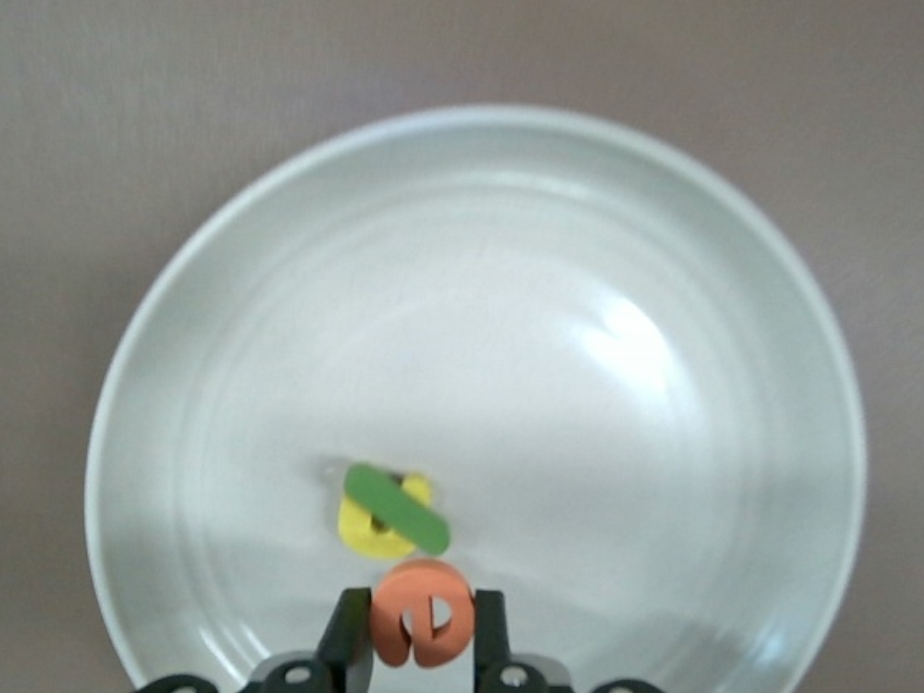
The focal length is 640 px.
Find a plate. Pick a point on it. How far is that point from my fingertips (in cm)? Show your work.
Where the fingertips would meet: at (425, 631), depth ≈ 16.4 cm
Plate: at (520, 306), depth ≈ 17.5 cm
Forward = object depth - fingertip depth = 17.5 - 16.4 = 1.1 cm
Right of the fingertips ≈ 2.5 cm
Down from the fingertips ≈ -8.5 cm
Distance = √(forward² + right² + down²) = √(1.1² + 2.5² + (-8.5)²) = 8.9 cm
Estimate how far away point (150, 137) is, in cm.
16.3
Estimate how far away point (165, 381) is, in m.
0.156
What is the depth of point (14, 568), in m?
0.176
